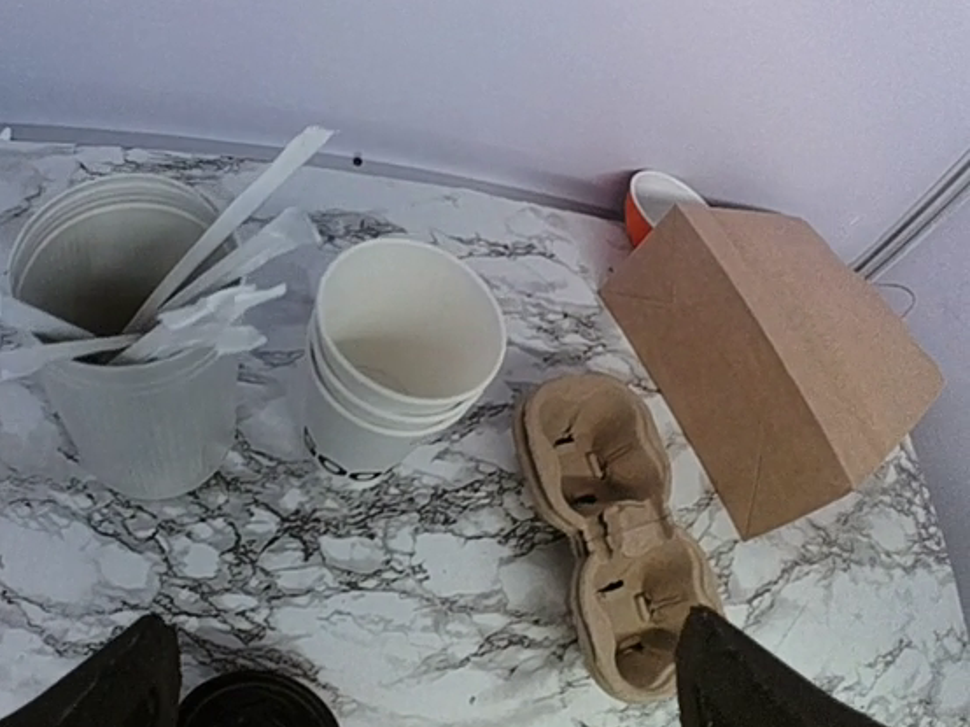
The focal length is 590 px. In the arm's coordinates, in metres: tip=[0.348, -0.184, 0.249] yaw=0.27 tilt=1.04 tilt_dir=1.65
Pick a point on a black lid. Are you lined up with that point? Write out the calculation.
Black lid: pixel (244, 710)
Spot straight below the gripper: (292, 674)
Error right in the picture ≈ -0.027 m
Error up in the picture ≈ -0.022 m
Picture right, in the arm's axes = (cos(yaw), sin(yaw)) = (cos(0.27), sin(0.27)) = (0.964, 0.267)
Picture up, in the arm's axes = (-sin(yaw), cos(yaw)) = (-0.267, 0.964)
Move = error right × picture right + error up × picture up = -0.027 × (0.964, 0.267) + (-0.022) × (-0.267, 0.964) = (-0.020, -0.028) m
New position = tip + move = (0.348, -0.184) + (-0.020, -0.028) = (0.328, -0.212) m
Length of the move = √((-0.020)² + (-0.028)²) = 0.034 m
Lined up (within 0.02 m)? 0.034 ≥ 0.02, so no
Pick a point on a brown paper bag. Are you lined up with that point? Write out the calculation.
Brown paper bag: pixel (788, 372)
Spot straight below the gripper: (292, 674)
Error right in the picture ≈ 0.314 m
Error up in the picture ≈ 0.178 m
Picture right, in the arm's axes = (cos(yaw), sin(yaw)) = (cos(0.27), sin(0.27)) = (0.964, 0.267)
Picture up, in the arm's axes = (-sin(yaw), cos(yaw)) = (-0.267, 0.964)
Move = error right × picture right + error up × picture up = 0.314 × (0.964, 0.267) + 0.178 × (-0.267, 0.964) = (0.255, 0.255) m
New position = tip + move = (0.348, -0.184) + (0.255, 0.255) = (0.603, 0.071) m
Length of the move = √(0.255² + 0.255²) = 0.361 m
Lined up (within 0.02 m)? 0.361 ≥ 0.02, so no
